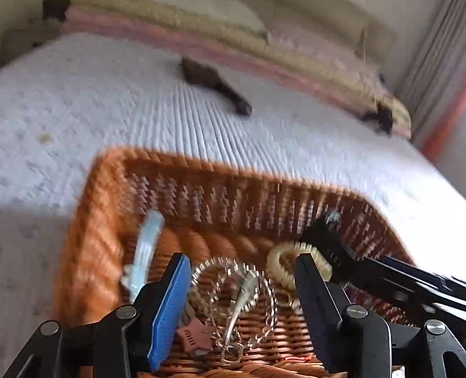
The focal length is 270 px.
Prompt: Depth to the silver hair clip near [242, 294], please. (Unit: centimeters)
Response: 18.2 centimeters

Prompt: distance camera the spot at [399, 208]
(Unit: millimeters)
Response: 489 millimeters

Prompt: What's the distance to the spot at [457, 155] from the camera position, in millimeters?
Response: 1466 millimeters

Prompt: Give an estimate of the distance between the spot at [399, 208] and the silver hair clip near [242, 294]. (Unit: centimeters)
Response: 45.7 centimeters

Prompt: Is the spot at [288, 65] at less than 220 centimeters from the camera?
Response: yes

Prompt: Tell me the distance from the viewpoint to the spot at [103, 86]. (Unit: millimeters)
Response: 423 millimeters

